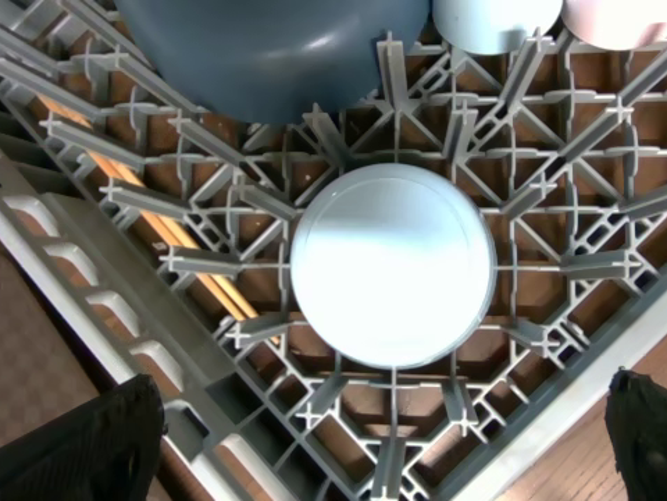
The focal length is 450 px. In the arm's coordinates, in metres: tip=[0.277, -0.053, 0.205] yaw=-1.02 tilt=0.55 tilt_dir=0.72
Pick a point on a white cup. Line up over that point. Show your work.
White cup: at (485, 27)
Spot straight below the gripper: (404, 349)
Error right in the image ≈ 0.045 m
Error up in the image ≈ 0.173 m
Image right, in the arm's axes = (cos(yaw), sin(yaw)) = (cos(-1.02), sin(-1.02)) = (0.523, -0.852)
Image up, in the arm's axes = (-sin(yaw), cos(yaw)) = (0.852, 0.523)
Move = error right * image right + error up * image up = 0.045 * (0.523, -0.852) + 0.173 * (0.852, 0.523) = (0.171, 0.052) m
Target = tip + move = (0.277, -0.053) + (0.171, 0.052) = (0.448, -0.001) m
Length of the move = sqrt(0.171^2 + 0.052^2) = 0.179 m
Already lined up (within 0.02 m)? 0.179 >= 0.02, so no
